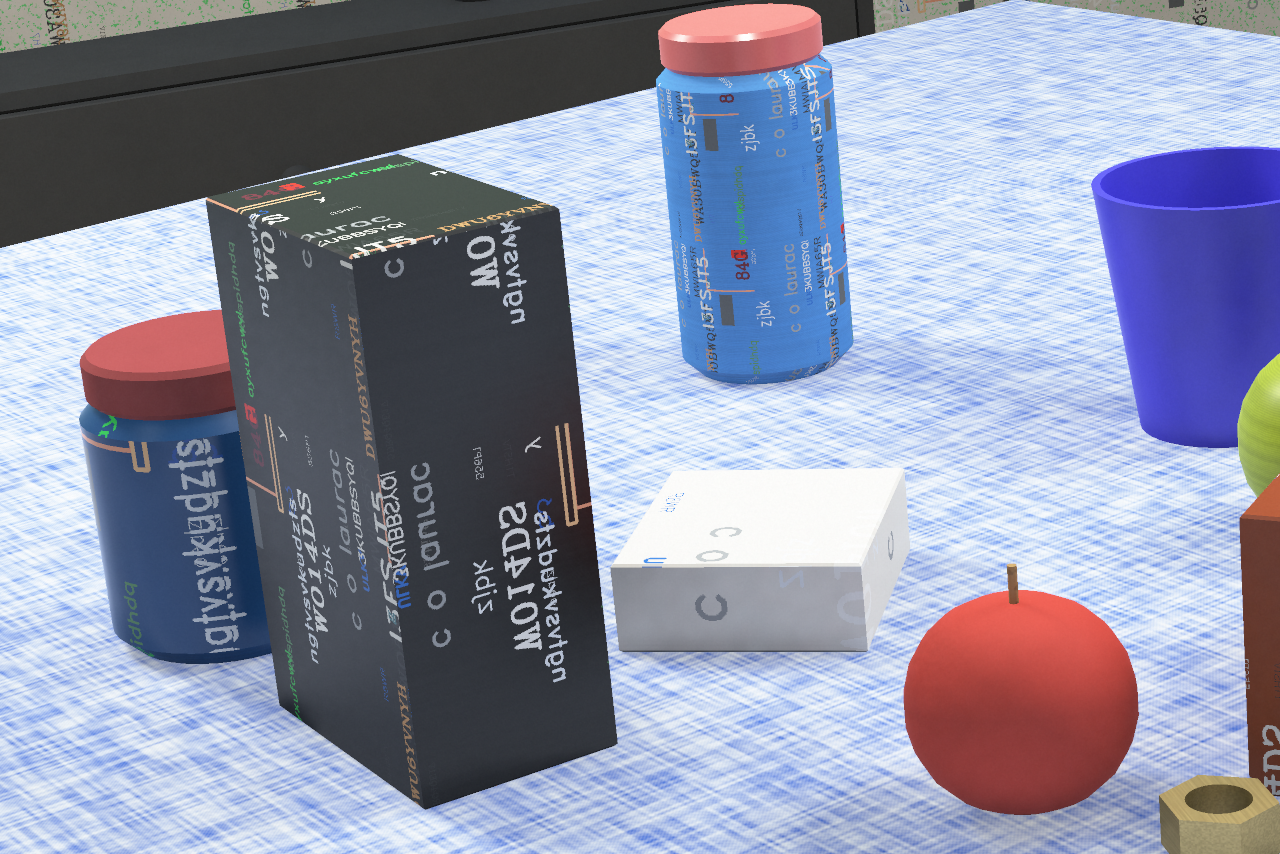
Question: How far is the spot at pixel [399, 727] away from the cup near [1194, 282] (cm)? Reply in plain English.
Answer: Estimated: 33.3 centimetres.

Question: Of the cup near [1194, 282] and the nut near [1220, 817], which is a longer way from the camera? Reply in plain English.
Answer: The cup is farther.

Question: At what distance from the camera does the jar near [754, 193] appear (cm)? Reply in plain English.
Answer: I'd say 112.0 centimetres.

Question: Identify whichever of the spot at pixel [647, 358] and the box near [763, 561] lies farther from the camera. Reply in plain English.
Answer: The more distant is the spot at pixel [647, 358].

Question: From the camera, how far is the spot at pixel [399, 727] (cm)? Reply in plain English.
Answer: About 82.4 centimetres.

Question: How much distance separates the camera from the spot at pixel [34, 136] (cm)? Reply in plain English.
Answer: Somewhere near 211.5 centimetres.

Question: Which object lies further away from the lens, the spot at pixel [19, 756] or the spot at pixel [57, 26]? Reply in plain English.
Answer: The spot at pixel [57, 26], it's more distant.

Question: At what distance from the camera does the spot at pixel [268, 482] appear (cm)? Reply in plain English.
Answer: Maybe 86.4 centimetres.

